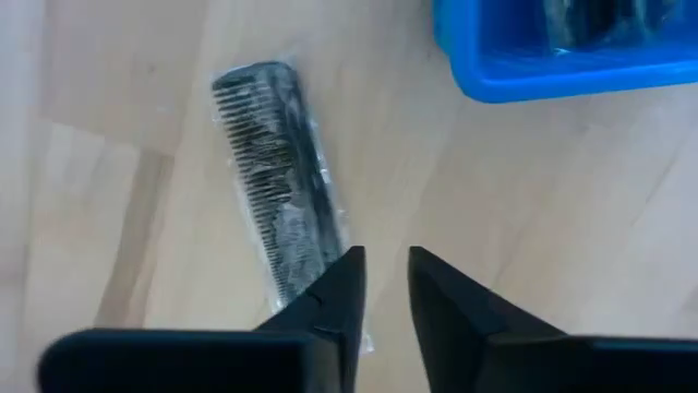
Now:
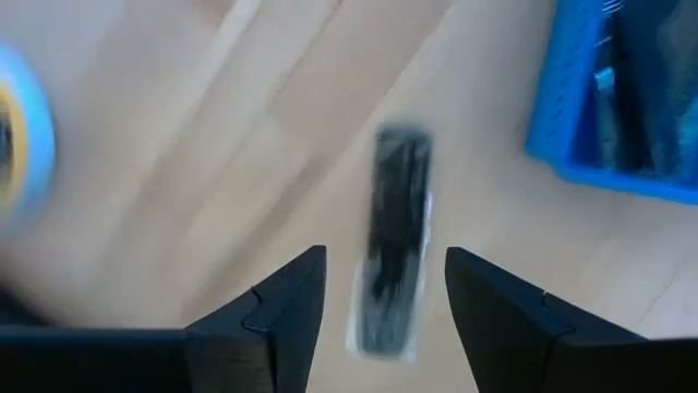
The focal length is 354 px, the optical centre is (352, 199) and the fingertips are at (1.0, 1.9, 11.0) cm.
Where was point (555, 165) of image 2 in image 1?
[459, 81]
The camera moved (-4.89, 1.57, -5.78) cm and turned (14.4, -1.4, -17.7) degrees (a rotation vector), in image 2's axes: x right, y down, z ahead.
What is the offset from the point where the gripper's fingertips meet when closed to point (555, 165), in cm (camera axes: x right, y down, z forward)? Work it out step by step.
In image 1: (459, 81)
Lens distortion: small
With the camera's turn undone = (459, 81) rotated by (-14.4, 1.4, 17.7) degrees = (481, 210)
Parallax in x = 481 - 555 = -74 px
Pixels from centre = 481 - 352 = 129 px
Depth = (focal length × move right - pixels from centre × move ahead) / parallax = (354 × (-4.89) - 129 × (-5.78)) / (-74) = (-1731.06 - (-745.62)) / (-74) = -985.44 / (-74) = 13.3 cm
Right of the camera = (x - centre x) × depth / focal length = (555 - 352) × 13.3 / 354 = 7.6 cm
Down from the camera = (y - centre y) × depth / focal length = (165 - 199) × 13.3 / 354 = -1.3 cm
Offset = (right, down, depth) - fingertips = (7.6, -1.3, 13.3) - (1.0, 1.9, 11.0) = (6.6, -3.2, 2.3) cm
Would closing now pinch that exact spot? no
